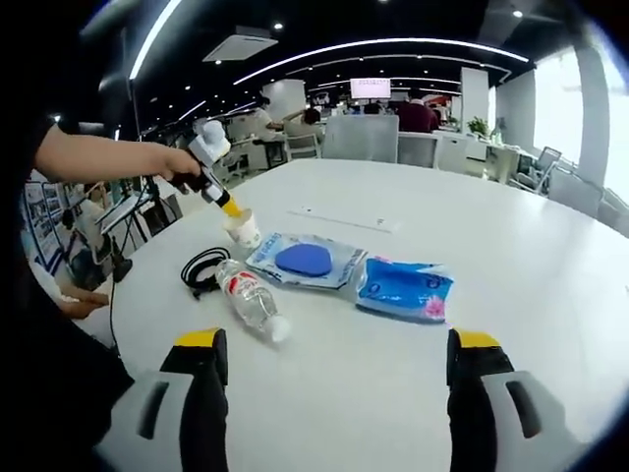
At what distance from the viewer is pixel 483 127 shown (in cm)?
228.4

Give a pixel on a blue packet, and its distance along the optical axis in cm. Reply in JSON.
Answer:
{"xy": [403, 286], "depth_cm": 29.6}

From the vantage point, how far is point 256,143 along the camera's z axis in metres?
3.314

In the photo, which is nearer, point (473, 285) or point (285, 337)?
point (285, 337)

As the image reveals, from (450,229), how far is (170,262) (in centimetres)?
73.8

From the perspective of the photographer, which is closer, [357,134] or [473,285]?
[473,285]

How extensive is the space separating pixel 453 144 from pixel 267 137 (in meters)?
2.874

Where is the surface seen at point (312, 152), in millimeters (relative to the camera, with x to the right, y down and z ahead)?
(-269, -1197, 2677)

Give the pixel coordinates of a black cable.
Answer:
(200, 268)

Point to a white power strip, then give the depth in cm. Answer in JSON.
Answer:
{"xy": [344, 219], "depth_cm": 52.7}

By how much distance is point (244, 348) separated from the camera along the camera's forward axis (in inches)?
10.13

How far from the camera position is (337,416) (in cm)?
17.8

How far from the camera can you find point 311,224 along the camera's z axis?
1.709 ft

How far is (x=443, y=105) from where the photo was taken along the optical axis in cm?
409.4

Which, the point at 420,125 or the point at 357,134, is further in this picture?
the point at 420,125

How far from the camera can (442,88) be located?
386.8 centimetres

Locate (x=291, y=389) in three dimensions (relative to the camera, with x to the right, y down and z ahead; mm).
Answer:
(-50, 186, 209)

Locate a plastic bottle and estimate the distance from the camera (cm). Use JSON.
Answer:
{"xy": [249, 299], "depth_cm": 26.4}

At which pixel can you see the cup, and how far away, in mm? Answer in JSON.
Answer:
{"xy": [243, 229], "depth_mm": 392}

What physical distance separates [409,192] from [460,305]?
456 millimetres

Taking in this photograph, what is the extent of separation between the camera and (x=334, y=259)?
0.395 m

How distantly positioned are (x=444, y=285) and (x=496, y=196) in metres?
0.666
